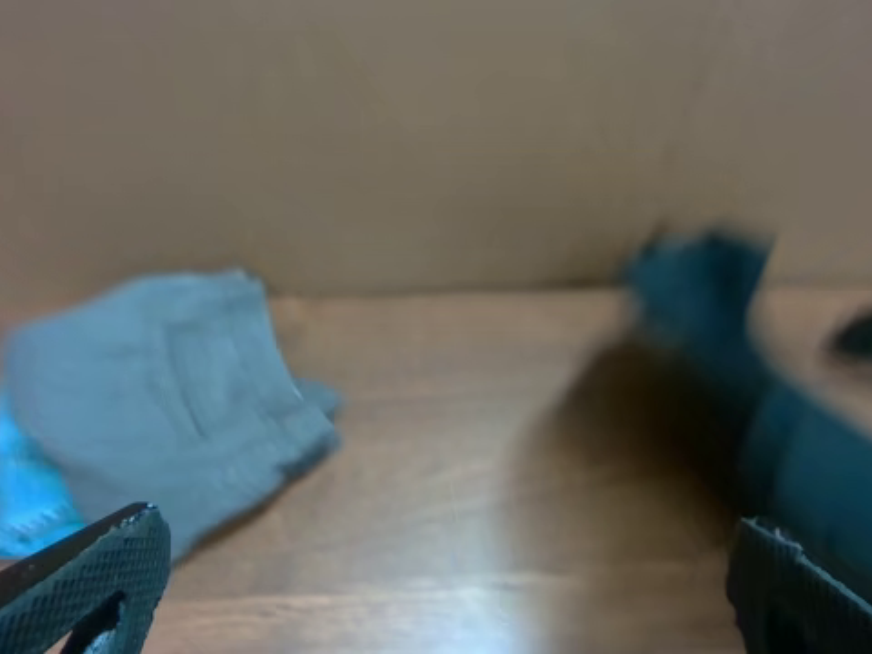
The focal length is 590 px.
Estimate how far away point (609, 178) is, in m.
0.693
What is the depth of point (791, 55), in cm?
59.7
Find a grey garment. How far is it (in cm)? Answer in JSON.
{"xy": [169, 416], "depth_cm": 52.6}
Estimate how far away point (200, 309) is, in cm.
59.8
